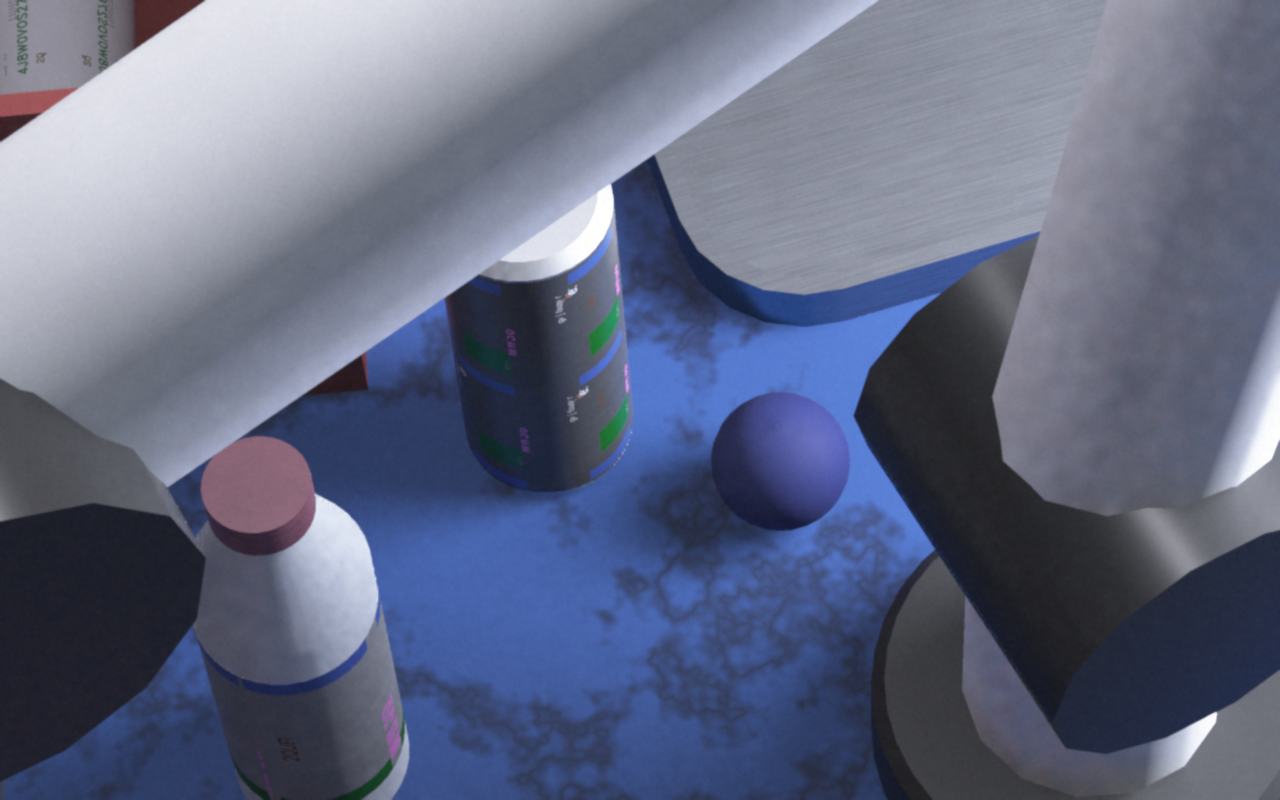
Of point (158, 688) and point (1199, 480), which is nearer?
point (1199, 480)

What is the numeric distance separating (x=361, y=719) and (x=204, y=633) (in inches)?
2.57

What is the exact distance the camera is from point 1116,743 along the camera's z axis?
1222 millimetres

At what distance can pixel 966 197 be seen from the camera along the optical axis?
1.449m

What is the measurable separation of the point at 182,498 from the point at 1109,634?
36.4 cm

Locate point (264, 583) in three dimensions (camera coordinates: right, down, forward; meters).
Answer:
(-0.103, 0.050, 1.231)

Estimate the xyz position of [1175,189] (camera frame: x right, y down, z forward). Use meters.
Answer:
(0.127, -0.050, 1.061)

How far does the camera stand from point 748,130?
57.69 inches

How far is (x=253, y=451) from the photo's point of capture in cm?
122.2

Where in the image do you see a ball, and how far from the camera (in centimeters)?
(780, 461), 136.0 centimeters

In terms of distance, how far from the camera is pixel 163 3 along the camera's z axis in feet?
4.927

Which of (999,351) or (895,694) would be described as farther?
(895,694)

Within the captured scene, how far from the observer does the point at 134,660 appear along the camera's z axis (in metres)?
0.913

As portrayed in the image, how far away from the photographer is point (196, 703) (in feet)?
4.503

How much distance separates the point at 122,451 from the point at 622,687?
50.5 cm

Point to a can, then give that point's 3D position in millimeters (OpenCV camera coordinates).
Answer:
(547, 356), at (-27, -13, 1328)

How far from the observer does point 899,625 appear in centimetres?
133.6

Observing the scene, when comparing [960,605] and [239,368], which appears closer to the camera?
[239,368]

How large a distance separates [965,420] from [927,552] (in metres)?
0.197
